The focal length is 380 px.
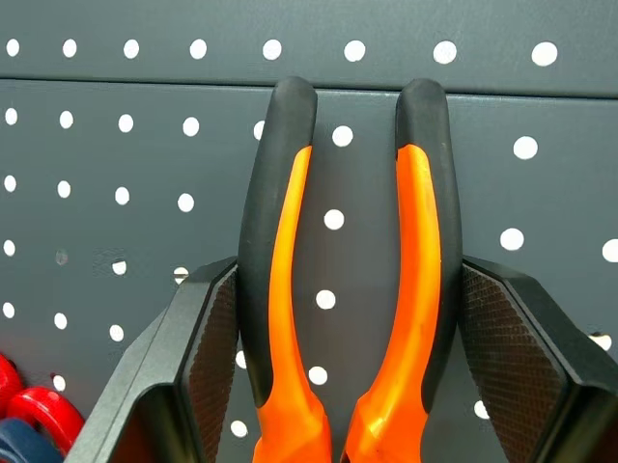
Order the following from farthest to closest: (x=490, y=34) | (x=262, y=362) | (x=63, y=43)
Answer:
(x=63, y=43) → (x=490, y=34) → (x=262, y=362)

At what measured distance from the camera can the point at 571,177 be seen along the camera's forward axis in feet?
0.331

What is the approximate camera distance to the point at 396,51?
110mm

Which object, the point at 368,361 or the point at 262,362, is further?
the point at 368,361

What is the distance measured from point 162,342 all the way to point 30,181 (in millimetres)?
114

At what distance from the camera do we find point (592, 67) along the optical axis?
0.099m

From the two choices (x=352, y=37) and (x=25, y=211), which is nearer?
(x=352, y=37)

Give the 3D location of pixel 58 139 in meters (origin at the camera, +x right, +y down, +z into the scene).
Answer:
(-0.090, -0.034, 0.135)

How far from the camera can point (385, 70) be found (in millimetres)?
110

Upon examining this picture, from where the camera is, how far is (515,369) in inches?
2.73

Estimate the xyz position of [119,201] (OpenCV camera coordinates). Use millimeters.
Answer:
(-64, -11, 129)

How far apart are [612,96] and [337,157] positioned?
7.4cm

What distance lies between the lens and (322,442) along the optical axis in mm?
84

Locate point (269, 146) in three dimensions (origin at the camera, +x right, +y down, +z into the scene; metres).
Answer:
(-0.008, -0.021, 0.090)

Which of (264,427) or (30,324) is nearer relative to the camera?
(264,427)

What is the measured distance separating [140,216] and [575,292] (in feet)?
0.435

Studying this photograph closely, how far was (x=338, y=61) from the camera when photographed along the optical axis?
0.113 m

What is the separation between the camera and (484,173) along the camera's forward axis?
0.105 meters

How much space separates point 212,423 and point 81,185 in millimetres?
103

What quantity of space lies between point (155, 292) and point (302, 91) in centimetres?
8.1

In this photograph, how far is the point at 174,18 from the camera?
0.125 m

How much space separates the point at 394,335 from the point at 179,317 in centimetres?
4.8

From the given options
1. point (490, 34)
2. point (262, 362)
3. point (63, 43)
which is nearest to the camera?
point (262, 362)
